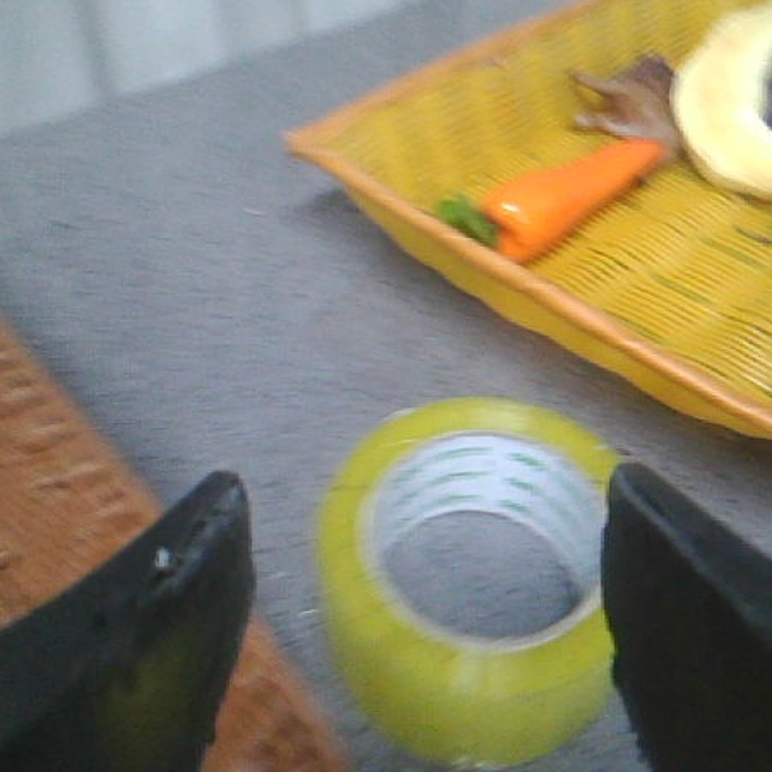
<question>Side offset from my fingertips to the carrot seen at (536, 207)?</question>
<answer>2.3 inches to the right</answer>
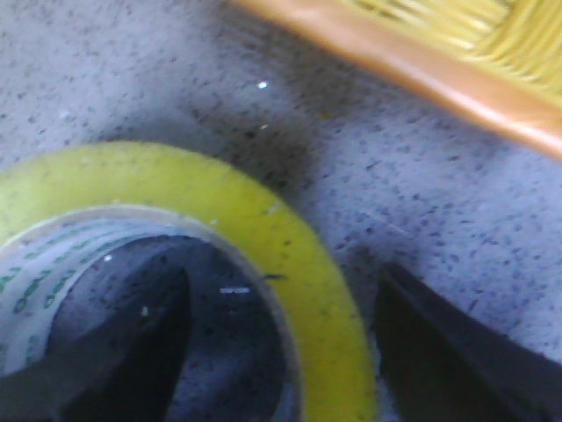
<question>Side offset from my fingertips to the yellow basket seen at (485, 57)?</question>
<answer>1.6 inches to the right</answer>
